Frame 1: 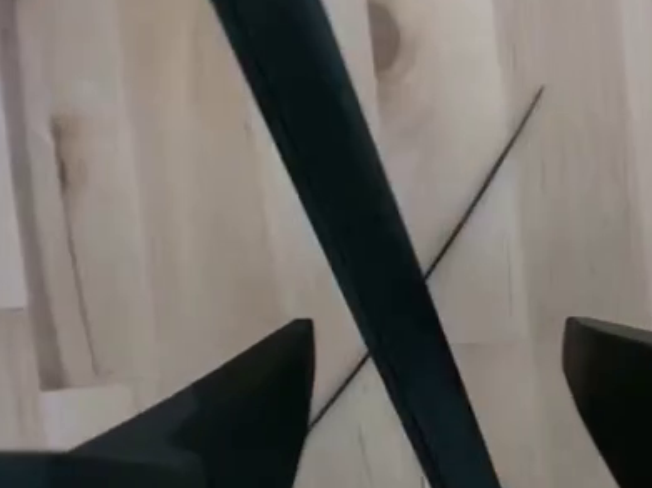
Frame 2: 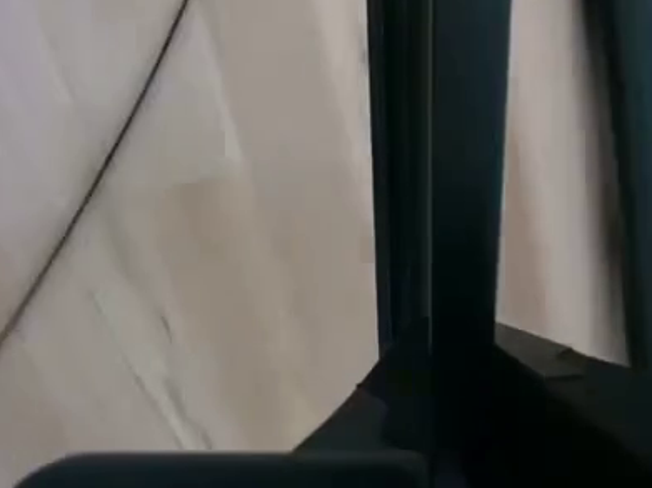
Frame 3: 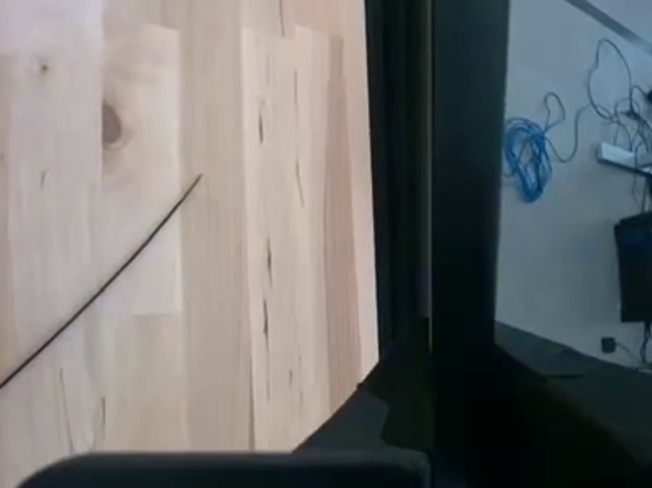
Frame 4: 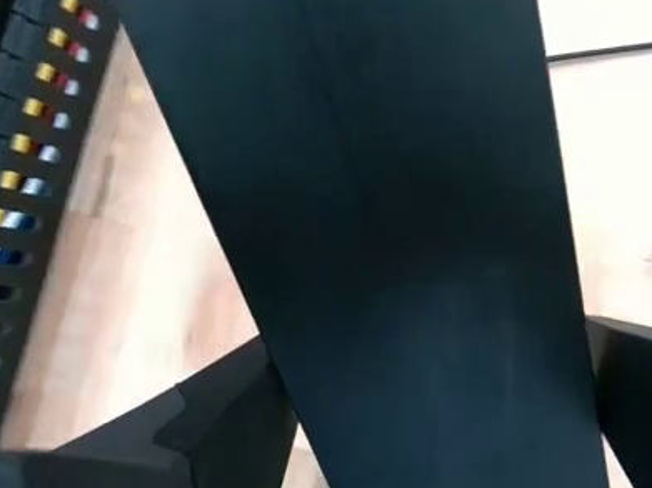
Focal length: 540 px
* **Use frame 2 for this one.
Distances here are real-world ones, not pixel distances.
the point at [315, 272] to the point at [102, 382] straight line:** 88 mm
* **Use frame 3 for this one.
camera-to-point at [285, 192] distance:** 388 mm
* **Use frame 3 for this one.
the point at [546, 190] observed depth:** 2045 mm
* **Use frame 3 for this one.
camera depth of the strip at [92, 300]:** 310 mm
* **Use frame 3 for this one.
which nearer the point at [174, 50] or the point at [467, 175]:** the point at [467, 175]
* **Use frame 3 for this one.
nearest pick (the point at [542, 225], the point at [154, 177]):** the point at [154, 177]
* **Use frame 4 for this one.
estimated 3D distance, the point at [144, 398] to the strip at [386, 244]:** 181 mm
